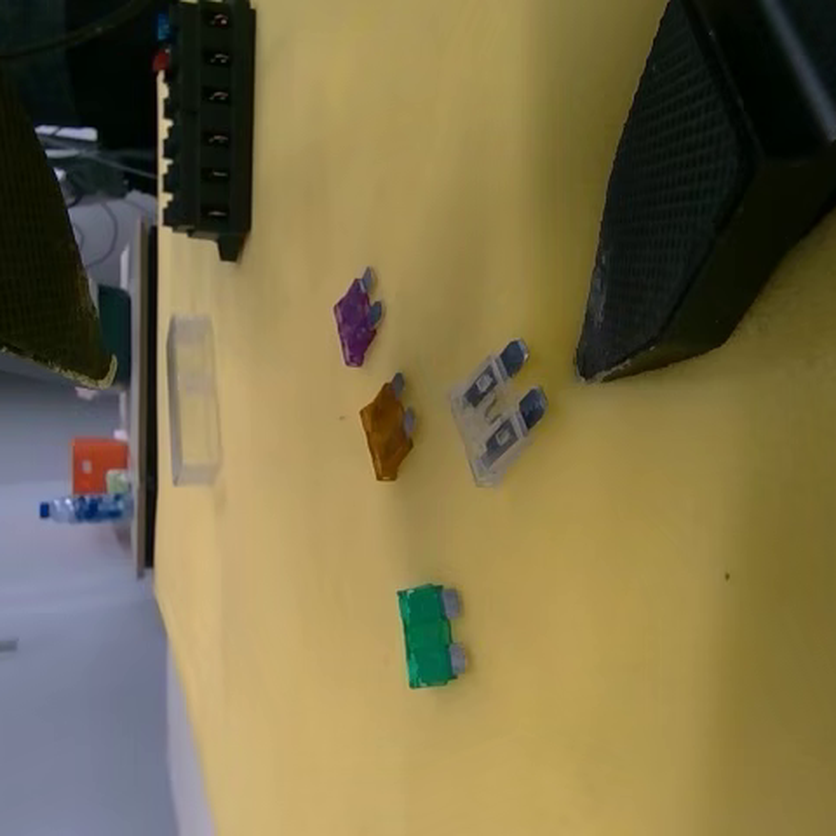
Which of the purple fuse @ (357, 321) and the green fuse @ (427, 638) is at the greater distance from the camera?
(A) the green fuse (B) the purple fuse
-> B
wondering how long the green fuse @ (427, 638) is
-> 0.019 meters
